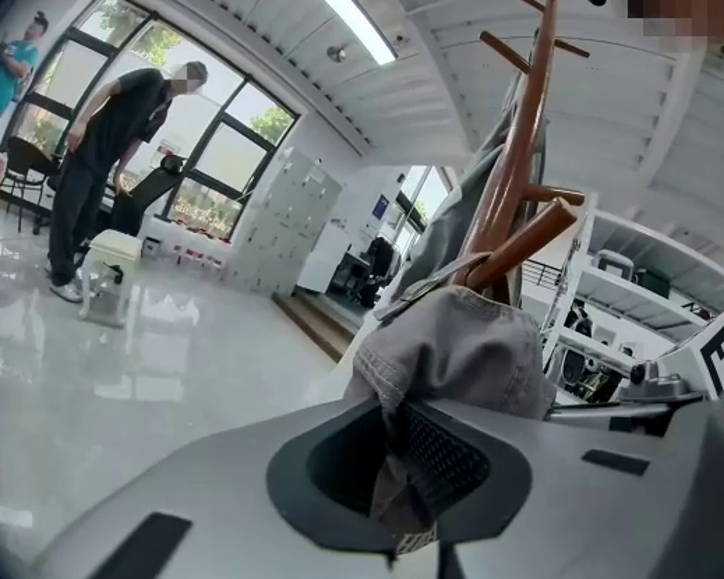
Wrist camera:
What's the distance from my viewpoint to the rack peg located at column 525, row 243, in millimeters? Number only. 110
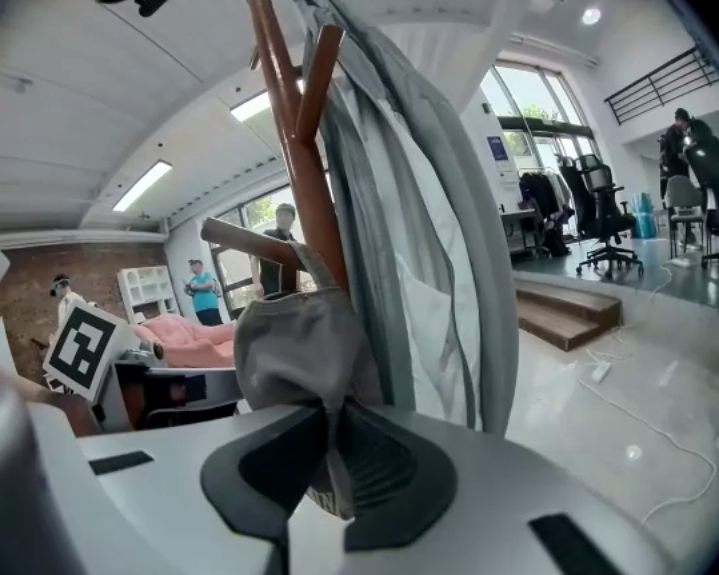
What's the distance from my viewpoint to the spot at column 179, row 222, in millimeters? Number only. 3020
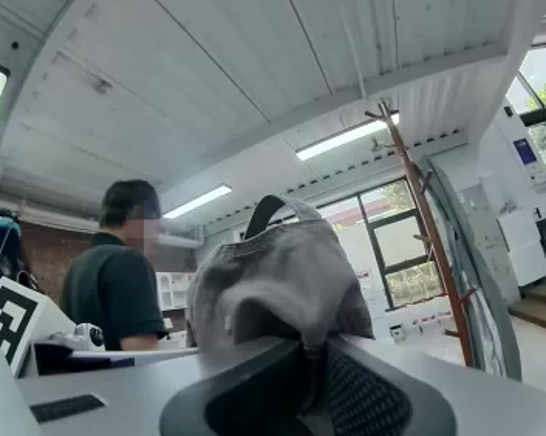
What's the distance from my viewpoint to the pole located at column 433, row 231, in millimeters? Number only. 707
